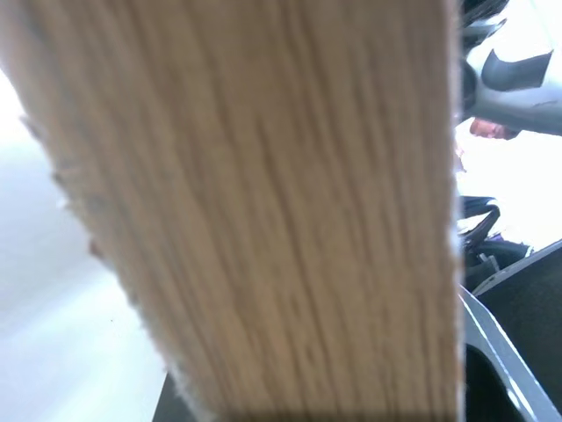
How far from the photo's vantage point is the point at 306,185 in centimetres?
4.9

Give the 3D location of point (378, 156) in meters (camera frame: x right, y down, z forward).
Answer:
(0.013, -0.008, 0.048)

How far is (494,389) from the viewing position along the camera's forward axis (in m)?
0.061

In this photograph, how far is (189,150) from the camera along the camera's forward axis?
0.048 metres

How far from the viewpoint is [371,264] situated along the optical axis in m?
0.052

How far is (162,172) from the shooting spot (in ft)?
0.161

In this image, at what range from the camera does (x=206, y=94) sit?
4.6 centimetres

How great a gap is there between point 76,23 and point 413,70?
4.4cm

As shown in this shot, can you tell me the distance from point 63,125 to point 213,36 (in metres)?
0.025

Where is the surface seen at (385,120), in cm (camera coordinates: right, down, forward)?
(1.4, -1.2, 4.6)

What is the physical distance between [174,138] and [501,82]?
0.981 feet

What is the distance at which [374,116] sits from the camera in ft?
0.152

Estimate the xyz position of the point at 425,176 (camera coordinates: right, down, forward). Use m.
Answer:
(0.020, -0.005, 0.048)

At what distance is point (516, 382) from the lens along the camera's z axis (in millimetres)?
61

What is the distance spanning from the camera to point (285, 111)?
46 mm

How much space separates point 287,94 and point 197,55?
13mm

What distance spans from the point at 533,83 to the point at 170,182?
30.7 centimetres
